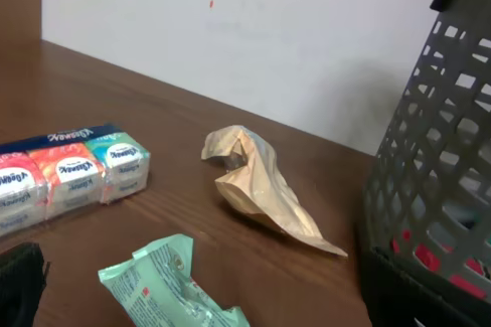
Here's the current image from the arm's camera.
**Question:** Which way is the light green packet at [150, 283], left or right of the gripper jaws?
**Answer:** left

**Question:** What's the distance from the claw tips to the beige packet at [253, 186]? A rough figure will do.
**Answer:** 10in

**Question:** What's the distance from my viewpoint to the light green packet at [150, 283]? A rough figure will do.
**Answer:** 9in

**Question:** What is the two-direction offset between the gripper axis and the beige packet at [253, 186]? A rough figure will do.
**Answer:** 2in right, 5in down

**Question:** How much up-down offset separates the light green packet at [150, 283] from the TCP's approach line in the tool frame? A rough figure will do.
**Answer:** 5in down

